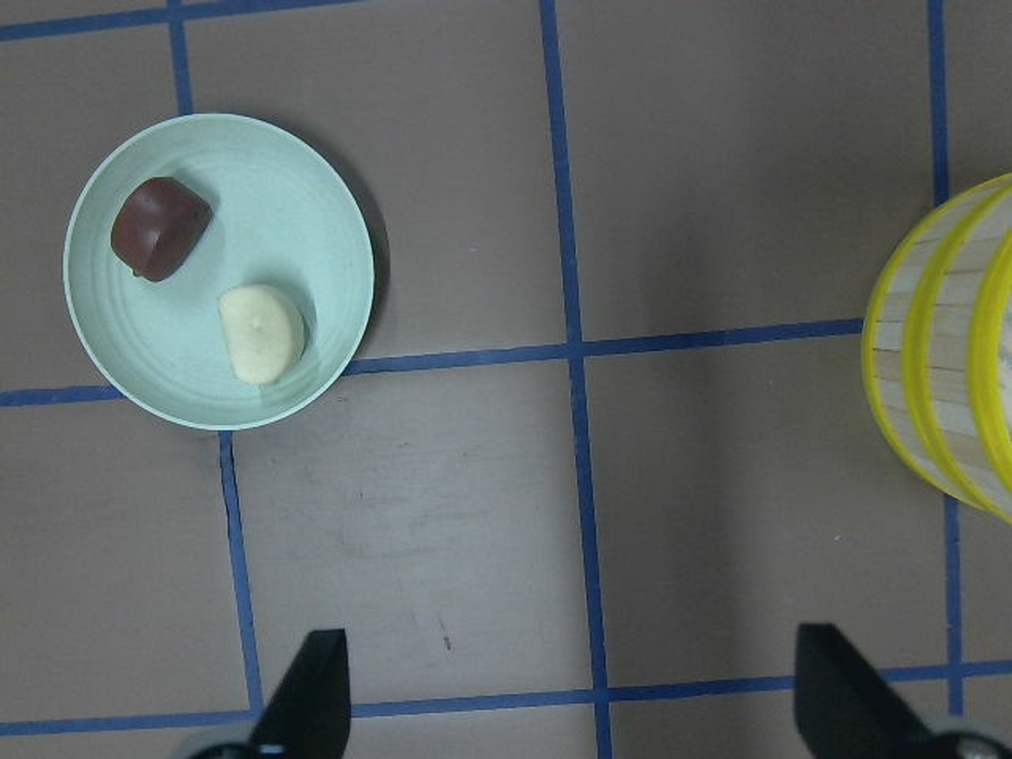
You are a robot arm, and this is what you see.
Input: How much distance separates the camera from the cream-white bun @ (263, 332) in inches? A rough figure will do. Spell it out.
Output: Eighteen inches.
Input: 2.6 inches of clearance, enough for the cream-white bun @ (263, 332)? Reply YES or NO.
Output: YES.
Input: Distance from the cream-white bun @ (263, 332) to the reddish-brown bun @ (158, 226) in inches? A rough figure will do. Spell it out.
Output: Four inches.
